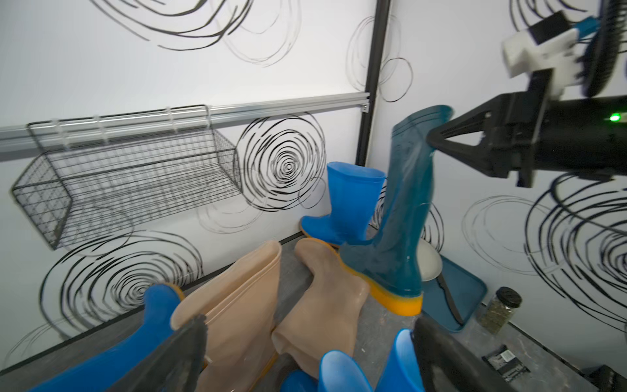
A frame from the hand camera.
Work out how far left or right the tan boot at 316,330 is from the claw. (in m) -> right by 0.011 m
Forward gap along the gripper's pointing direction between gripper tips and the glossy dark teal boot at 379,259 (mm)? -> approximately 189 mm
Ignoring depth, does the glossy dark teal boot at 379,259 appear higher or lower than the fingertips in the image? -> higher
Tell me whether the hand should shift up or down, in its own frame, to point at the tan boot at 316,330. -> down
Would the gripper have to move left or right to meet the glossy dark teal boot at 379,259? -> right
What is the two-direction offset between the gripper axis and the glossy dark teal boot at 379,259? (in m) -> right by 0.101 m and down by 0.133 m
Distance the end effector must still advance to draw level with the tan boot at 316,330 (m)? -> approximately 0.214 m
